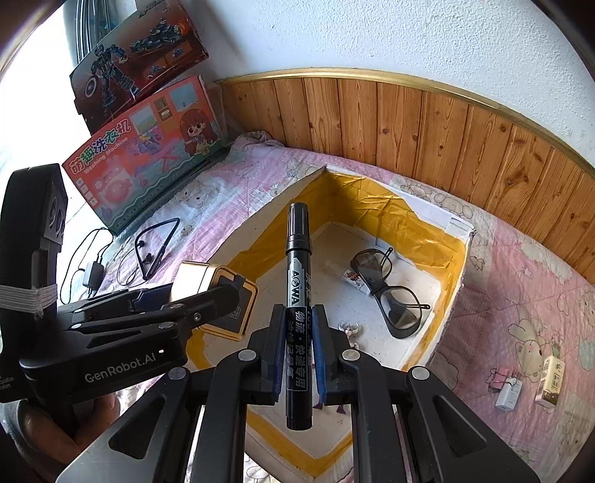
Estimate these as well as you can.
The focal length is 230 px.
Point to a black marker, then give the depth in cm. If it isn't there, say 'unknown'.
=> (298, 297), 12 cm
Compare the depth of the point at (266, 291) and the toy box located at (145, 156). Which is farther? If it isn't there, say 'unknown'.
=> The toy box located at (145, 156).
The point at (318, 258) vs the point at (264, 383): is the first one farther from the camera? Yes or no?
=> Yes.
